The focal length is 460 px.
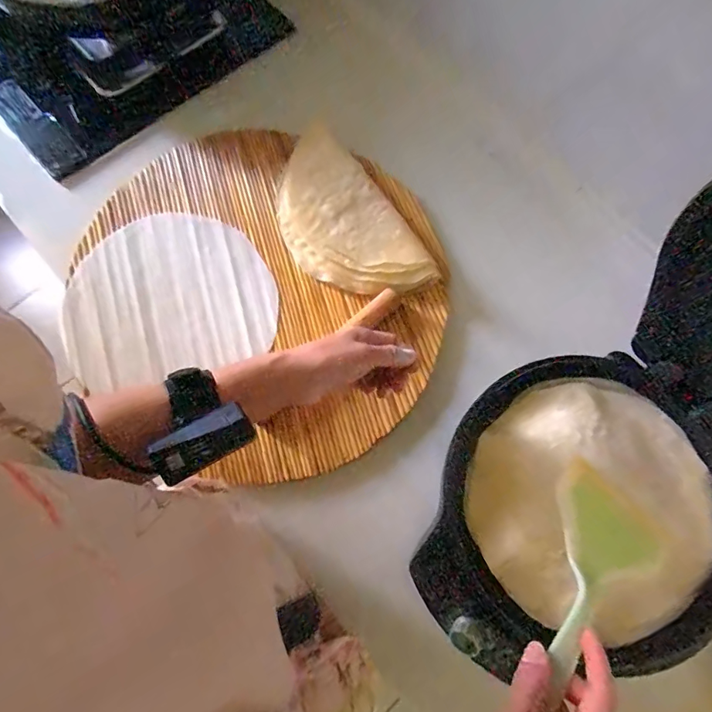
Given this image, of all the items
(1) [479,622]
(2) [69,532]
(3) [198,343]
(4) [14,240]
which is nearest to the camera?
(2) [69,532]

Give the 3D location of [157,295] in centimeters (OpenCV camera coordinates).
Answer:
(-23.5, -7.2, 54.3)

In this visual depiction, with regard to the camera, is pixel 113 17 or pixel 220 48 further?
pixel 220 48

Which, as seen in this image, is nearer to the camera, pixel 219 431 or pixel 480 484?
pixel 219 431

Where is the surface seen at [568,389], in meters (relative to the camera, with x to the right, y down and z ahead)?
(0.224, 0.035, 0.482)

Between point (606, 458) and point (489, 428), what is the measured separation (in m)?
0.111

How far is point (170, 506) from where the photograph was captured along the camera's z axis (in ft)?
0.934

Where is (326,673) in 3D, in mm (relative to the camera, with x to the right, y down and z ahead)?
(-25, 263, 380)

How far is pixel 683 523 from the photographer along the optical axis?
445 millimetres

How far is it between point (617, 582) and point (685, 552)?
0.334ft

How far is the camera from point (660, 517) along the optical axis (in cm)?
43.9

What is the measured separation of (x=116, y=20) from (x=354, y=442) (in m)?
0.585

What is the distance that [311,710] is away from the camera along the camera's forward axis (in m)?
0.365

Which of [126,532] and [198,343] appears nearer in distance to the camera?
[126,532]

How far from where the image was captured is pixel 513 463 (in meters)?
0.447

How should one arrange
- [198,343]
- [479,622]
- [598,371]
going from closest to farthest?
[479,622] < [598,371] < [198,343]

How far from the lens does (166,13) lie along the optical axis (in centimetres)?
59.0

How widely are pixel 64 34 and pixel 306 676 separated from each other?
75.8 cm

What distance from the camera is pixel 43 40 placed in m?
0.586

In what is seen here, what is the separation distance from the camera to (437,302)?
1.778ft

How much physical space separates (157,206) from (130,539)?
0.475m

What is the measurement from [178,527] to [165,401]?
9.9 centimetres

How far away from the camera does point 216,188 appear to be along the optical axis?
0.606m
